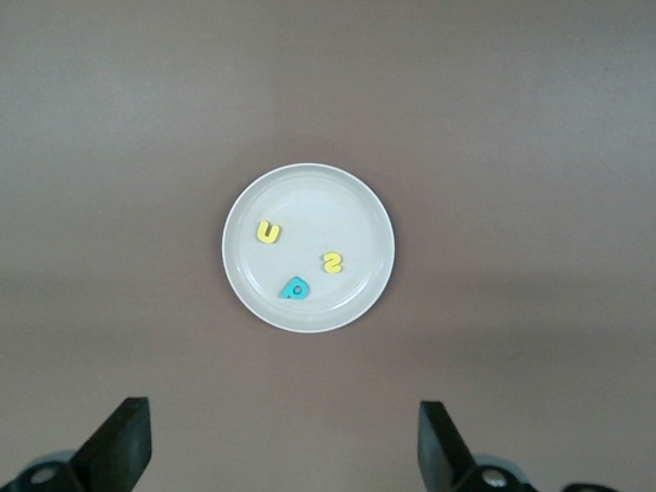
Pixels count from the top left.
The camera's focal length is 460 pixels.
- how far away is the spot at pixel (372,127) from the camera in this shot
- roughly 52.9 centimetres
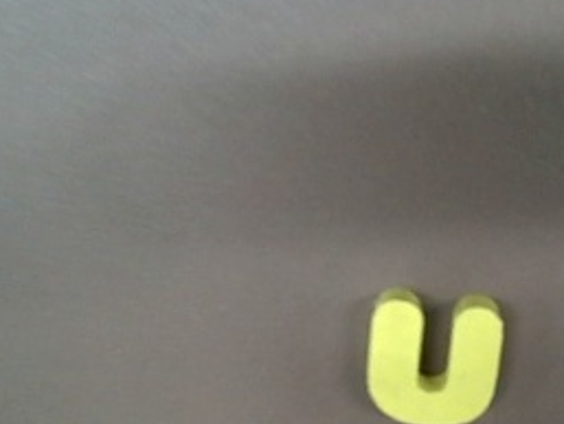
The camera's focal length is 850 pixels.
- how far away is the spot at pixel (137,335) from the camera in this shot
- roughly 16.4 centimetres
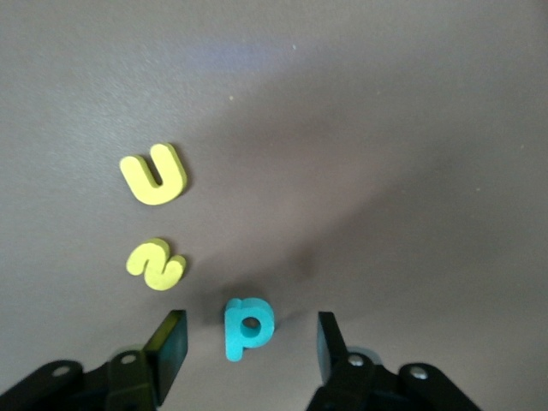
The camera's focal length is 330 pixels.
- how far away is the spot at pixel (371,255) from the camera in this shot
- roughly 16.5 centimetres
